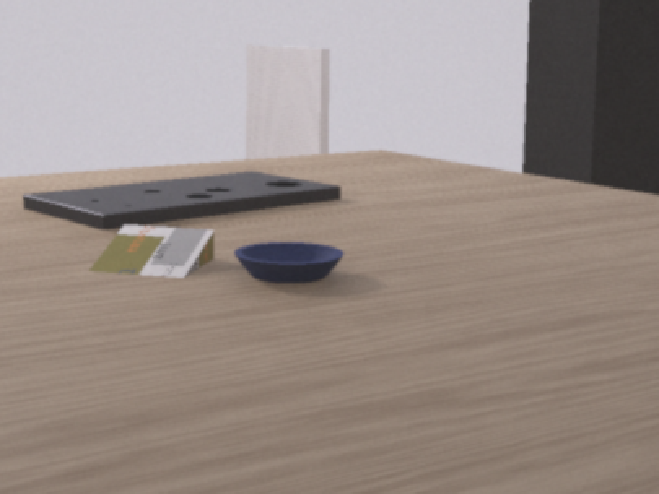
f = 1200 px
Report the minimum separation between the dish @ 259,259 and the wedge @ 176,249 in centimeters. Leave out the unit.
2.4
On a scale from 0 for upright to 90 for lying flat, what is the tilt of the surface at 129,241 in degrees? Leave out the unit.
72
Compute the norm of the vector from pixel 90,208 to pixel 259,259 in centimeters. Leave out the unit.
18.5
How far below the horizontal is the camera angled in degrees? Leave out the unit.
11
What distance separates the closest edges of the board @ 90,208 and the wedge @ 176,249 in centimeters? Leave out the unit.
7.8
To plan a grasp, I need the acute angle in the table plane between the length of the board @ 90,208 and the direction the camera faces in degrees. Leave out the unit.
47
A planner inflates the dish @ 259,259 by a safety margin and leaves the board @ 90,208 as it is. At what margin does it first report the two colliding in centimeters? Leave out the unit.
15.1
